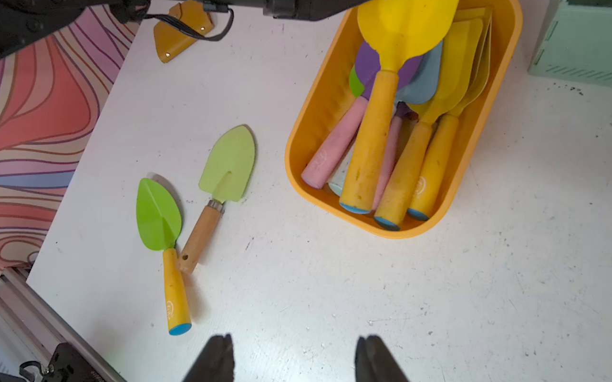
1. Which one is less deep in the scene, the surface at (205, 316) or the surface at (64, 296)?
the surface at (205, 316)
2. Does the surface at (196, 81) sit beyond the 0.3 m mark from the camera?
yep
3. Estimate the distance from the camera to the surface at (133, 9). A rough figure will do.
~0.20 m
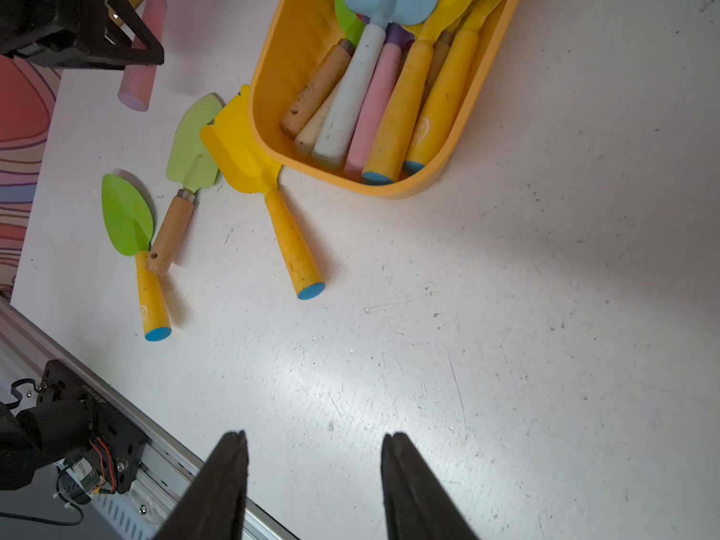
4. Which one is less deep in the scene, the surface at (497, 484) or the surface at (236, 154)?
the surface at (497, 484)
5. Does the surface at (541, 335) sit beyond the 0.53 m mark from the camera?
nope
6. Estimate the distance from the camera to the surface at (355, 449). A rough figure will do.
~0.28 m
